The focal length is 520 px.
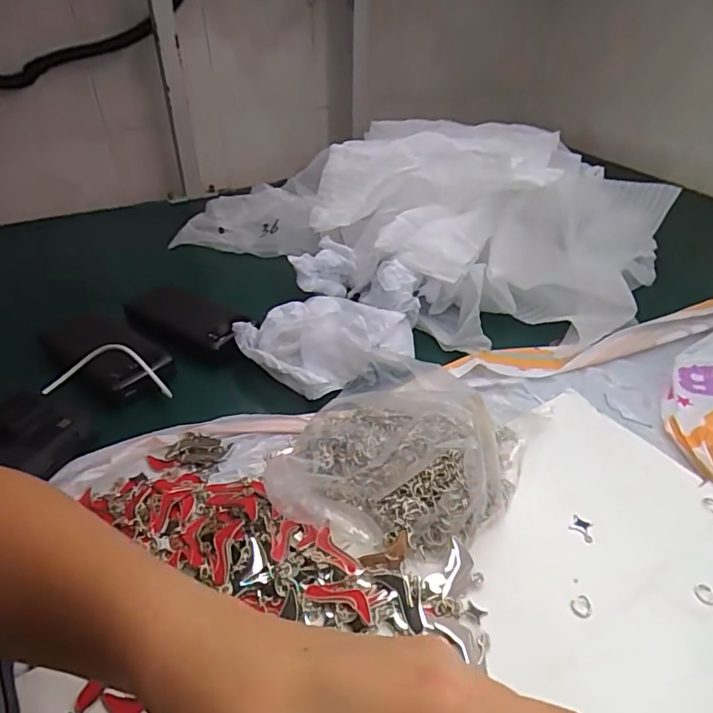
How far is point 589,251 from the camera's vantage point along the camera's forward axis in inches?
24.75

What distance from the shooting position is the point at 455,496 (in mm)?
389

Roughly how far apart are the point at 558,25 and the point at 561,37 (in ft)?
0.104

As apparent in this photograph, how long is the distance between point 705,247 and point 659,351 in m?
0.540

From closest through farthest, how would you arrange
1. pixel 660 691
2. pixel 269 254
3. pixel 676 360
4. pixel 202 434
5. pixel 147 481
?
pixel 660 691 → pixel 147 481 → pixel 202 434 → pixel 676 360 → pixel 269 254

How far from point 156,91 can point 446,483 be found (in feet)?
2.796

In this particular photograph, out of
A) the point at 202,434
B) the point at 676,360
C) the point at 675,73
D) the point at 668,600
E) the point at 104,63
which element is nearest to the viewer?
the point at 668,600

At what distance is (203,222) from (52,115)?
358mm

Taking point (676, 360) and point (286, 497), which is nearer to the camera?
point (286, 497)

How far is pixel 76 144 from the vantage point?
3.082ft

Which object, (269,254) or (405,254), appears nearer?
(405,254)

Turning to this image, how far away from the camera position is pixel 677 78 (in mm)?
1094

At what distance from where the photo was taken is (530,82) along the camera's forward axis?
4.357 ft

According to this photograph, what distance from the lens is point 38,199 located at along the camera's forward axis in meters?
0.931

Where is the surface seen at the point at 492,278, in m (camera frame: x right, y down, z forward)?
(0.153, -0.088, 0.592)

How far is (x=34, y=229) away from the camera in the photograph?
851 mm

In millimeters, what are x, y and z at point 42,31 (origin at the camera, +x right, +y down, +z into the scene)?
(-462, -479, 771)

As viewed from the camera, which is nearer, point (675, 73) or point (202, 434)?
point (202, 434)

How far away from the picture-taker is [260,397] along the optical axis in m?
0.515

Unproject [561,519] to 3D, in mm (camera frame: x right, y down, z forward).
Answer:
(159, 127, 406)

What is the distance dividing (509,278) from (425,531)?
32.9cm

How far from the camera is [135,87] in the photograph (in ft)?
2.983

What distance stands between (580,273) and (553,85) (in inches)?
37.76
